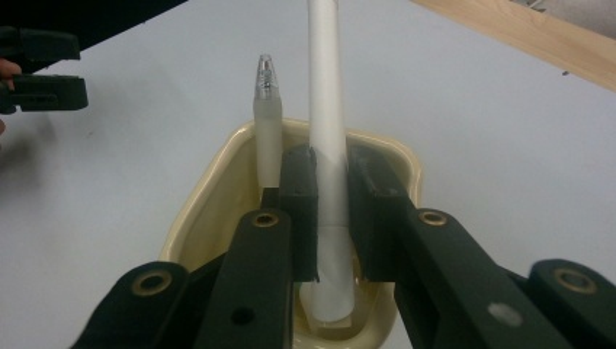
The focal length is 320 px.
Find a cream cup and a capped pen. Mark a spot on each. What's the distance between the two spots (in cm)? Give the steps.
Cream cup: at (218, 189), depth ≈ 13.2 cm
Capped pen: at (268, 124), depth ≈ 13.0 cm
Gap in the image plane ≈ 3.4 cm
Depth gap = 13.2 - 13.0 = 0.2 cm
Total distance = sqrt(gap in the image plane^2 + depth gap^2) = sqrt(3.4^2 + 0.2^2) = 3.4 cm
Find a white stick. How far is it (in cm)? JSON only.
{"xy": [324, 109], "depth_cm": 10.9}
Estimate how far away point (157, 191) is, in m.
0.256
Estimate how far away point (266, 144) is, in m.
0.135
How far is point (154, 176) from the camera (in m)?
0.264
